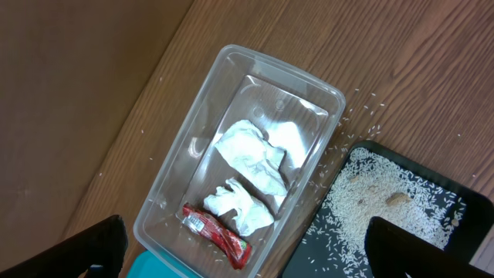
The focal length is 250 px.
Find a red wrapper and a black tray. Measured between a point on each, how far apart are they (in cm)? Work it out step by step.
Red wrapper: pixel (199, 221), depth ≈ 41.4 cm
Black tray: pixel (468, 234), depth ≈ 32.9 cm
Offset in the image plane ≈ 37.2 cm
Depth offset = 41.4 − 32.9 = 8.5 cm
Total distance = √(offset in the image plane² + depth offset²) = √(37.2² + 8.5²) = 38.2 cm
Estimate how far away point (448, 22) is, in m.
0.365
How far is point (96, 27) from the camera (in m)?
0.352
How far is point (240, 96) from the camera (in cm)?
44.2
